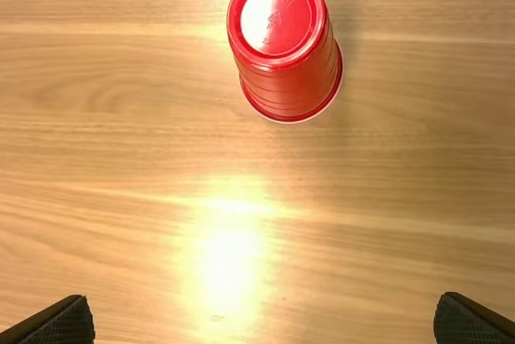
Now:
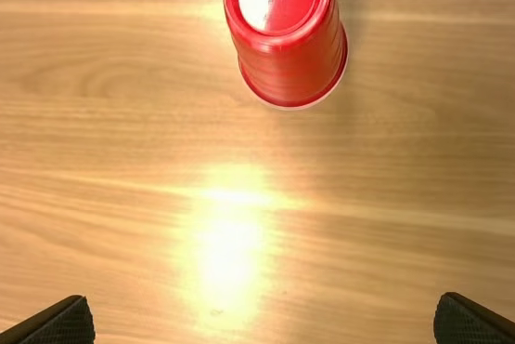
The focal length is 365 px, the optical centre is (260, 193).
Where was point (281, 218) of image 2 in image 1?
[280, 226]
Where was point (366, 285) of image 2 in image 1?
[363, 291]
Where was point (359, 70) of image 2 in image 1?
[354, 86]
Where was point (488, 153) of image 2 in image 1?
[477, 164]
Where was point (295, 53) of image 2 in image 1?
[293, 72]
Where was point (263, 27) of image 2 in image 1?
[263, 49]
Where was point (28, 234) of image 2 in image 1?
[37, 243]
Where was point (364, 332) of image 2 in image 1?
[361, 337]
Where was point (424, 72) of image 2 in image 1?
[415, 89]
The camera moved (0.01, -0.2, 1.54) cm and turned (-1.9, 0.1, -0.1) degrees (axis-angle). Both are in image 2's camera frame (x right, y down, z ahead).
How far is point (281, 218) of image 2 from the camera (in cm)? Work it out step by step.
In image 1: (280, 226)
Lens distortion: small
Without the rotation = (280, 226) rotated by (1.9, -0.1, 0.1) degrees = (279, 214)
Disparity in y = 214 - 218 = -4 px, too small to triangulate
Depth by eye: about 32.8 cm
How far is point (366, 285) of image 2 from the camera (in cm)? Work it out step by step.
In image 1: (363, 291)
Lens distortion: small
Without the rotation = (363, 291) rotated by (1.9, -0.1, 0.1) degrees = (361, 278)
Disparity in y = 278 - 285 = -7 px, too small to triangulate
Depth by eye: about 32.1 cm
